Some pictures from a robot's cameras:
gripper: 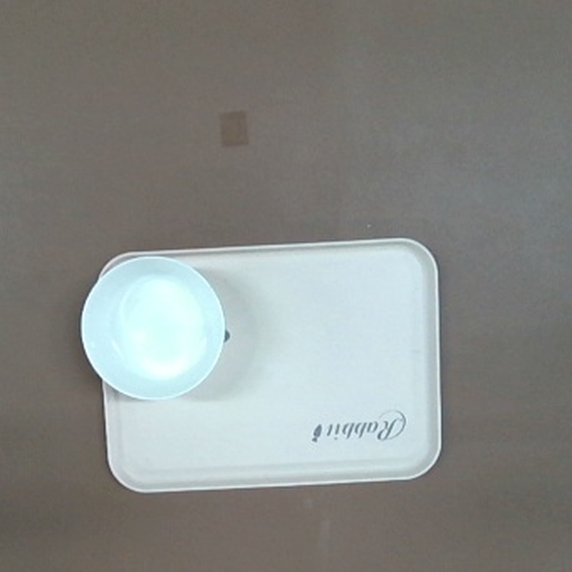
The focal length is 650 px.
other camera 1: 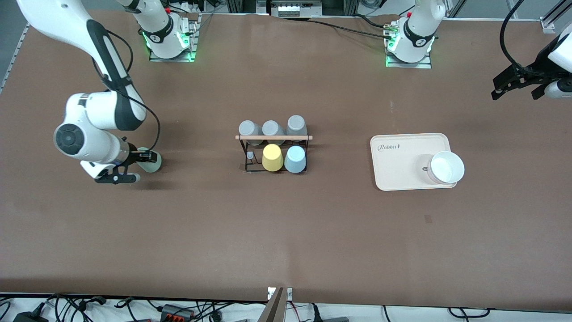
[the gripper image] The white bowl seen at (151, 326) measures 12 centimetres across.
